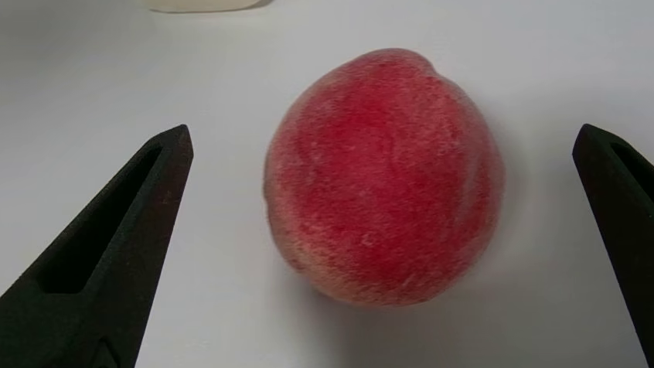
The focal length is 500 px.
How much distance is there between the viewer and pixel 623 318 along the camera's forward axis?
0.174 meters

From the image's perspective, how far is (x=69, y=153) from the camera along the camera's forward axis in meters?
0.210

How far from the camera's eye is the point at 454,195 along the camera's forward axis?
0.122m

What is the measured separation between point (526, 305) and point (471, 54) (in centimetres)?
10.9

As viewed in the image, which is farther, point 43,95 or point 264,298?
point 43,95

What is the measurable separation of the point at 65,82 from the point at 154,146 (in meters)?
0.146

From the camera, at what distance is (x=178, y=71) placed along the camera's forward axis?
223 millimetres

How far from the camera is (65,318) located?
6.9cm

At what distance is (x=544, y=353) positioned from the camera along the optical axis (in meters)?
0.171

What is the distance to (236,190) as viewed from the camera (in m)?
0.200

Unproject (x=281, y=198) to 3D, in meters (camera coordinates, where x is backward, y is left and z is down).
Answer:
(-0.136, 0.012, 0.004)

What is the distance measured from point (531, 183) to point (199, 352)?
0.139 metres

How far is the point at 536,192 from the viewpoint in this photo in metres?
0.194

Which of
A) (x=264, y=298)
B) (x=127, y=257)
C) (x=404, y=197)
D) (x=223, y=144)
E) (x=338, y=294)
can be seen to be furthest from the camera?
(x=223, y=144)

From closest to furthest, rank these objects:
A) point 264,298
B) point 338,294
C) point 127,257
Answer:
point 127,257, point 338,294, point 264,298

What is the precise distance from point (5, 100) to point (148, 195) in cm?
17.4

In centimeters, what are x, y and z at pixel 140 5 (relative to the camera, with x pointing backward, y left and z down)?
(-23.9, 9.0, -8.6)

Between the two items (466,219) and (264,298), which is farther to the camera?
(264,298)

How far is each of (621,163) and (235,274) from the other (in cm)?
13.3

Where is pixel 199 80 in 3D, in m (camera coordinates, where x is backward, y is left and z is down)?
(-0.220, 0.056, -0.046)

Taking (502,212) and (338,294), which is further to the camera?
(502,212)

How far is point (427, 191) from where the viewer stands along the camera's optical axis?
0.120m

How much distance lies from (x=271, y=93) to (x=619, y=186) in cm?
15.1
